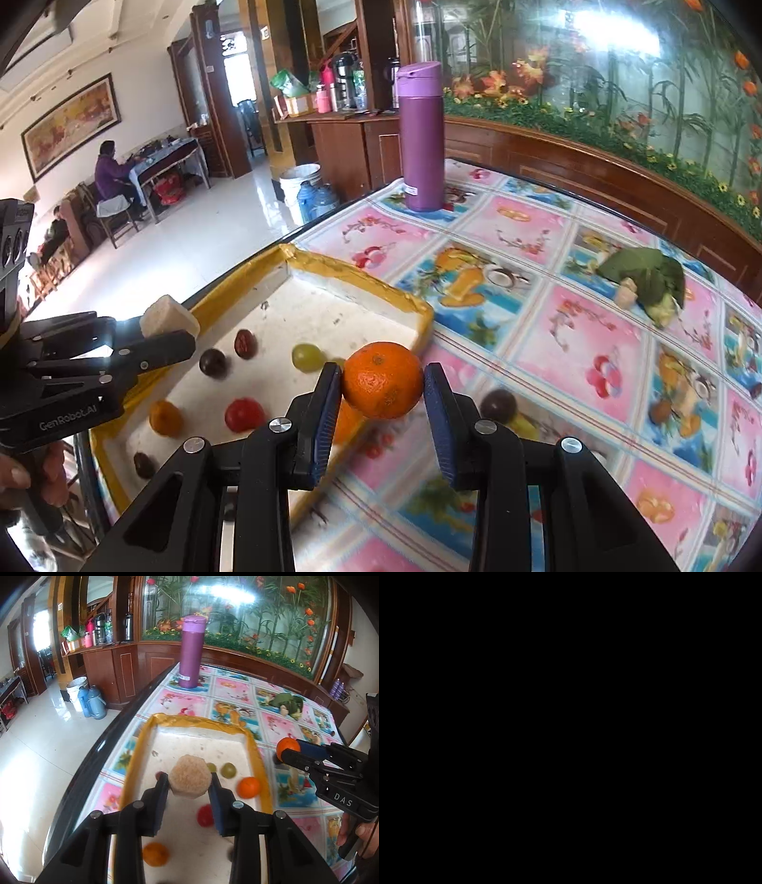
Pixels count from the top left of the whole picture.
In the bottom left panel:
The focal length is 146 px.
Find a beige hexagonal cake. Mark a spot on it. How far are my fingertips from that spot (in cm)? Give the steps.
Where the fingertips would meet: at (187, 777), depth ≈ 13.1 cm
Beige hexagonal cake: at (190, 779), depth ≈ 9.8 cm
Ahead = object depth − fingertip depth = 9.8 − 13.1 = -3.3 cm
Right of the fingertips ≈ 0.3 cm
Down from the fingertips ≈ -0.7 cm
Distance = √(ahead² + right² + down²) = √((-3.3)² + 0.3² + (-0.7)²) = 3.4 cm
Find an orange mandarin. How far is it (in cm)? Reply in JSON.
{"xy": [287, 749], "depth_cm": 13.8}
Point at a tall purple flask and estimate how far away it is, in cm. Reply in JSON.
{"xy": [191, 651], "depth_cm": 34.2}
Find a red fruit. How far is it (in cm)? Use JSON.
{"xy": [205, 815], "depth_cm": 16.0}
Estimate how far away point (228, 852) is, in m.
0.145
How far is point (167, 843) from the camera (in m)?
0.149
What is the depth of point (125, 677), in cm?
124.7
